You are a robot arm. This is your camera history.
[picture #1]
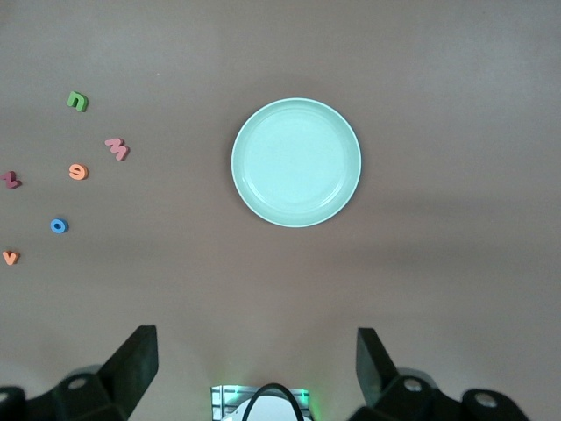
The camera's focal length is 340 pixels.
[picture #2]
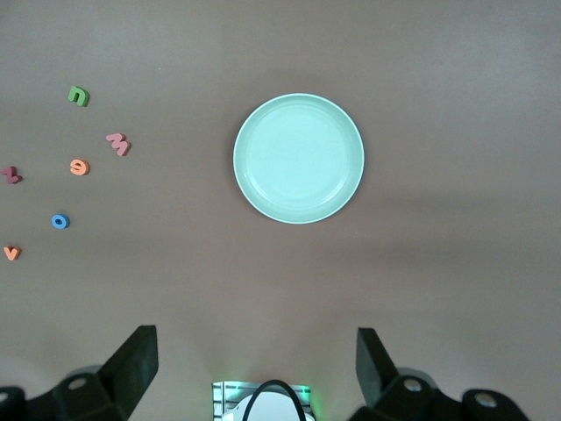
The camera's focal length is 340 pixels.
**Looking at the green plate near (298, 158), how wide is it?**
19.9 centimetres

